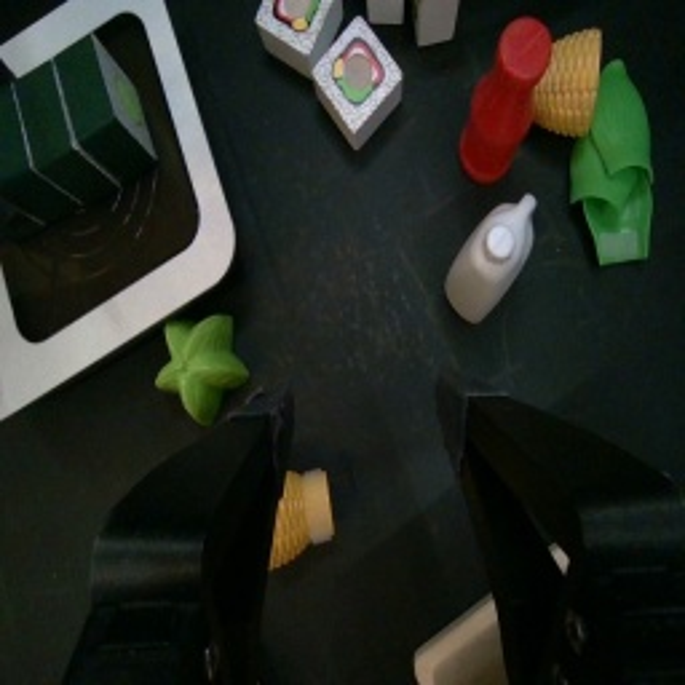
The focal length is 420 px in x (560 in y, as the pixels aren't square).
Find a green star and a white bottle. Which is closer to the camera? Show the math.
Green star: at (196, 367), depth ≈ 21.5 cm
White bottle: at (491, 260), depth ≈ 17.5 cm
Compare the depths: 17.5 < 21.5
Answer: white bottle
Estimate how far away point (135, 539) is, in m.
0.072
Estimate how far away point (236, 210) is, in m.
0.255
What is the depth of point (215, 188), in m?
0.225
